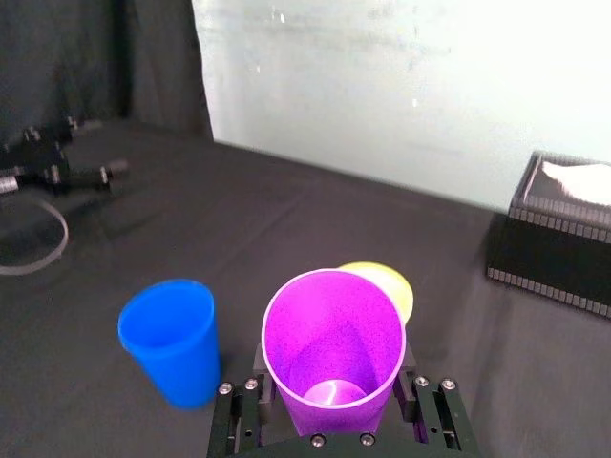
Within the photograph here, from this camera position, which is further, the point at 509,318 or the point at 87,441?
the point at 509,318

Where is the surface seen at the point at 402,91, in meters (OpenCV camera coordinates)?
(0.186, -0.288, 0.750)

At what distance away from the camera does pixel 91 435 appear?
0.273 meters

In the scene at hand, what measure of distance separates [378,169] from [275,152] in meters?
0.304

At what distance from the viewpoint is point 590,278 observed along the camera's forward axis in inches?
12.98

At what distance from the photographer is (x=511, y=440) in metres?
0.261

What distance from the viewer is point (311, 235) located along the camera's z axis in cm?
46.7

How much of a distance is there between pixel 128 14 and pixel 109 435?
86.6 cm

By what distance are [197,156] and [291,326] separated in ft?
1.831

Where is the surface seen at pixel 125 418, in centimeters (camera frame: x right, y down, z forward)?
(-13.9, 14.0, 28.3)

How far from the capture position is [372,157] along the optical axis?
2.838 ft

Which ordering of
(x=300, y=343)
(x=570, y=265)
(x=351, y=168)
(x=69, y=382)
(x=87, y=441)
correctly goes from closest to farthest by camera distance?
(x=300, y=343), (x=87, y=441), (x=69, y=382), (x=570, y=265), (x=351, y=168)

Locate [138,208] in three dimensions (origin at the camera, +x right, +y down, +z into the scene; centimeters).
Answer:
(-24.1, -3.8, 53.1)

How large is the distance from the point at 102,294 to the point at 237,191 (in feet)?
0.788

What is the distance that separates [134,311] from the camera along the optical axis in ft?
0.873

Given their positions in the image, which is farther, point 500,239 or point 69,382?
point 500,239

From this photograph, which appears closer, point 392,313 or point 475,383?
point 392,313

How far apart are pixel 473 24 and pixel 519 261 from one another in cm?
47.0

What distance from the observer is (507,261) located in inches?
14.45

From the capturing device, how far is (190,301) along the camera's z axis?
284 millimetres

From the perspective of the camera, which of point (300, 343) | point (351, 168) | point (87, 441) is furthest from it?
point (351, 168)

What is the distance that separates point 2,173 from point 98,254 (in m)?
0.131

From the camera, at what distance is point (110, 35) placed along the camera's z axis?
2.611 feet
